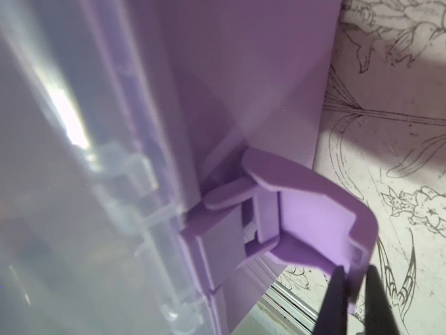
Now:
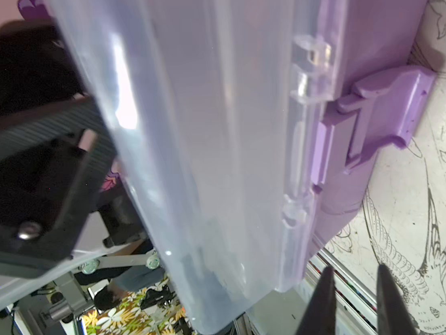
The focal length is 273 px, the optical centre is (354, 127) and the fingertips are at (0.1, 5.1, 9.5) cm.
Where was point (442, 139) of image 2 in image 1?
[381, 181]
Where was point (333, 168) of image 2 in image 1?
[226, 267]
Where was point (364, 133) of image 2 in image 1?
[274, 214]
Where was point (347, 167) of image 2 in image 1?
[254, 255]
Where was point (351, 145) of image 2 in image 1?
[257, 231]
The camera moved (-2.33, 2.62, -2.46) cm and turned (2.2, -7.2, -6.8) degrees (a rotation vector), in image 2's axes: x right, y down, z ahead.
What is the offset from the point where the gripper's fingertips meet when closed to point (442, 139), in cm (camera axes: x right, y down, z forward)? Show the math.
Same point in image 1: (381, 181)
Lens distortion: small
Corrected for the turn = (381, 181) rotated by (-2.2, 7.2, 6.8) degrees = (409, 198)
Parallax in y = 198 - 139 = 59 px
Pixels from centre = 198 - 127 = 71 px
Depth = (focal length * move down - pixels from centre * move ahead) / parallax = (273 * 2.62 - 71 * (-2.46)) / 59 = (715.26 - (-174.66)) / 59 = 889.92 / 59 = 15.1 cm
Right of the camera = (x - centre x) * depth / focal length = (442 - 354) * 15.1 / 273 = 4.9 cm
Down from the camera = (y - centre y) * depth / focal length = (139 - 127) * 15.1 / 273 = 0.7 cm
From the fingertips = (right, down, depth) - fingertips = (4.9, 0.7, 15.1) - (0.1, 5.1, 9.5) = (4.8, -4.4, 5.6) cm
If I closed now, would that point be between the fingertips? no
